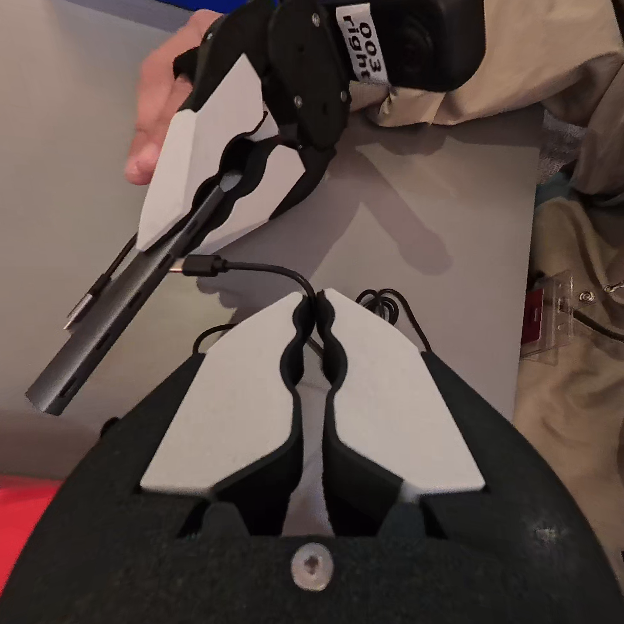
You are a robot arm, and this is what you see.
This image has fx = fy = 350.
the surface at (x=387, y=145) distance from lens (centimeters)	30.6
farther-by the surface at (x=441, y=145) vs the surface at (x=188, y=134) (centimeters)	15.3
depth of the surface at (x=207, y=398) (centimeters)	8.1
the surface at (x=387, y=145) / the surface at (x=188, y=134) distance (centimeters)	20.1
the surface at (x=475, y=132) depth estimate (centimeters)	31.8
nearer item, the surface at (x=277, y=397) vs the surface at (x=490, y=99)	surface at (x=277, y=397)
